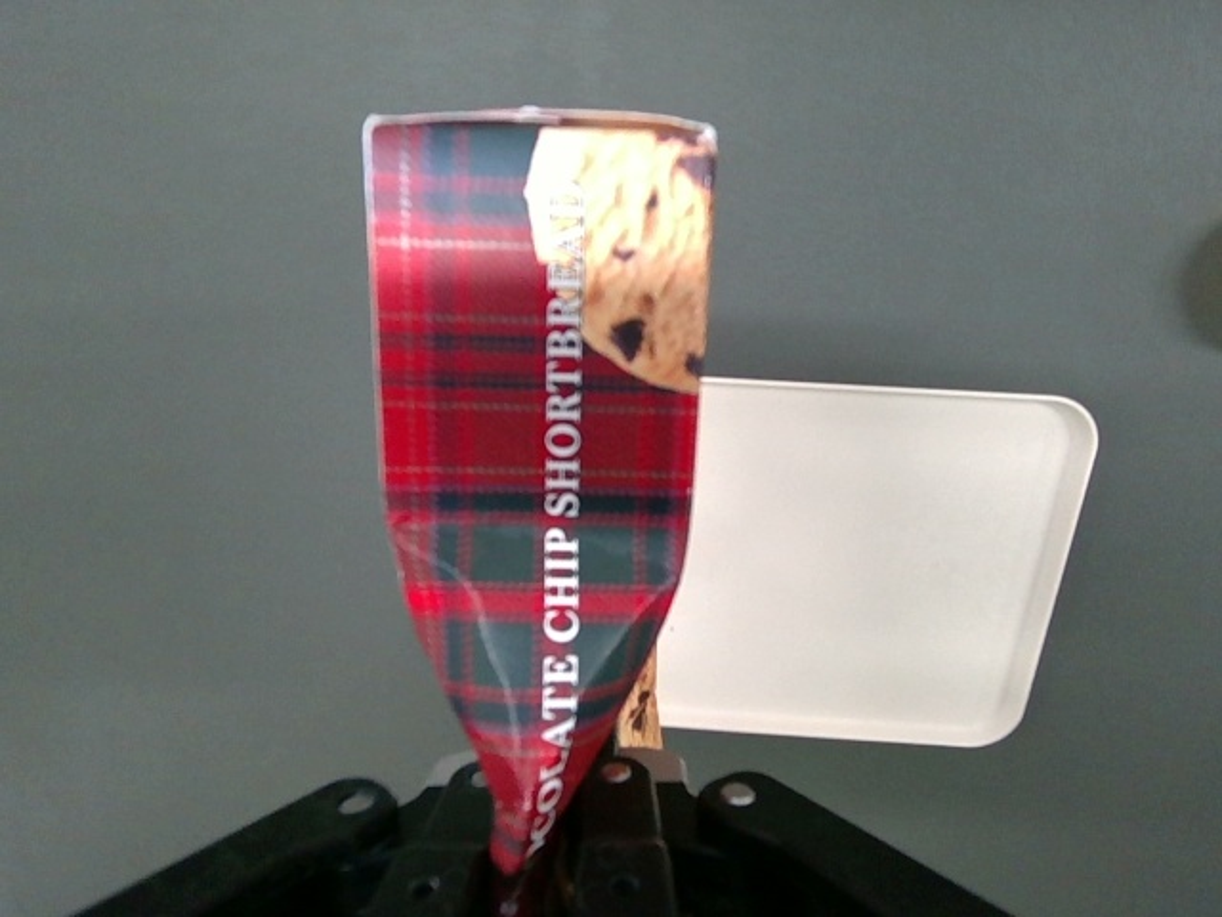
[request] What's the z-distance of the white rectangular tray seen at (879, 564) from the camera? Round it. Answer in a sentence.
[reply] Along the camera's viewing axis, the white rectangular tray seen at (879, 564) is 51 centimeters out.
